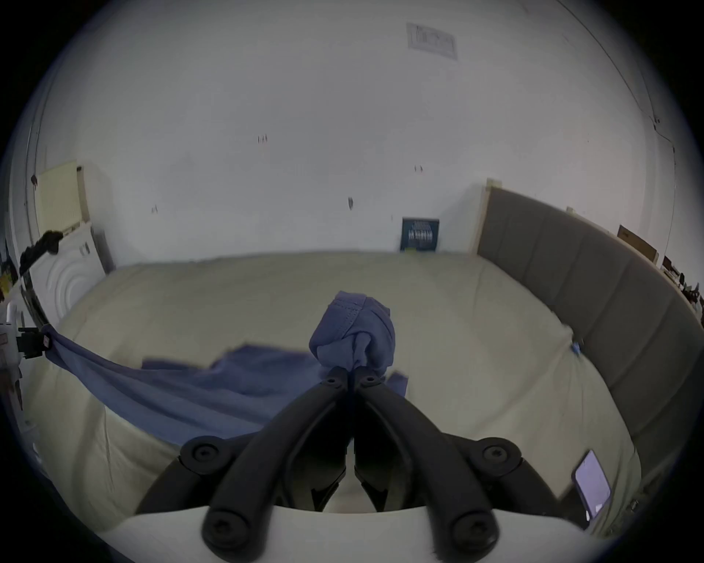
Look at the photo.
- pixel (x=468, y=171) distance from lens: 73.6 cm
- 3D distance between pixel (x=420, y=317) and pixel (x=360, y=323): 38.4 cm
- more remote of pixel (x=380, y=267) and pixel (x=420, y=317): pixel (x=380, y=267)
- pixel (x=411, y=323)–pixel (x=380, y=267) distance: 27.4 cm
